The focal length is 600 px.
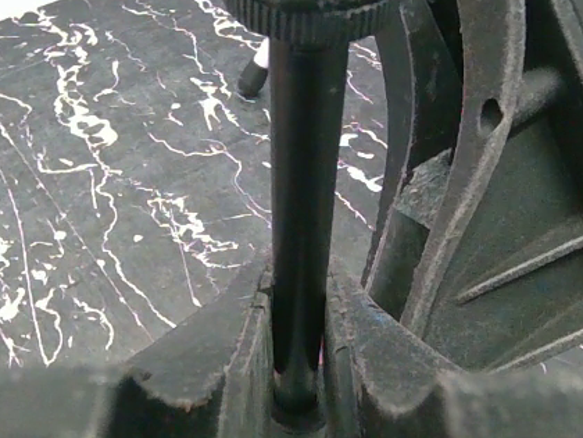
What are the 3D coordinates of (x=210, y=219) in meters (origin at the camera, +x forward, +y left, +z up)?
(0.388, 0.052, 0.000)

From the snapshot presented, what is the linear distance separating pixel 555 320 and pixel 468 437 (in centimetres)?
13.9

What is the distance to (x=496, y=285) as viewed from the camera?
149 mm

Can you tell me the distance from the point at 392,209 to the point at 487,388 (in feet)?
0.474

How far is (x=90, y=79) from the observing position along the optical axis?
475 millimetres

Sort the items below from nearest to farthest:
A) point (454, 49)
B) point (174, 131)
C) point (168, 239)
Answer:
point (454, 49) → point (168, 239) → point (174, 131)

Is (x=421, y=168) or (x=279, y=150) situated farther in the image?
(x=421, y=168)

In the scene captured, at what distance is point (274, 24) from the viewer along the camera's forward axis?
6.4cm

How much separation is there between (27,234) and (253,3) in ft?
1.166

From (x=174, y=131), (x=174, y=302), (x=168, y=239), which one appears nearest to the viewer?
(x=174, y=302)

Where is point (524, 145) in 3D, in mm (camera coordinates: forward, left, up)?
(147, -58, 18)

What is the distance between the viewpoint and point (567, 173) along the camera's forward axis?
151 mm

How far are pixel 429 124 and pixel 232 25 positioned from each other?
38.8cm

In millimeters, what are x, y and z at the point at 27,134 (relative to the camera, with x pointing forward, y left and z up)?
(435, 191, 61)

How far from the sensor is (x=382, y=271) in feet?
0.571

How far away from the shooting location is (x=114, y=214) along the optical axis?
15.33 inches

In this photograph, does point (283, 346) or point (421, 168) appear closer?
point (283, 346)

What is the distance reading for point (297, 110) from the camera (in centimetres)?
7.5

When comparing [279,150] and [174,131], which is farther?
[174,131]

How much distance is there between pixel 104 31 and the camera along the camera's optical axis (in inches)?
20.41

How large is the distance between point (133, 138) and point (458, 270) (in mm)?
332

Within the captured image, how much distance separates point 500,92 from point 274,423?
0.089m

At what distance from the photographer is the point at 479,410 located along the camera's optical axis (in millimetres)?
32
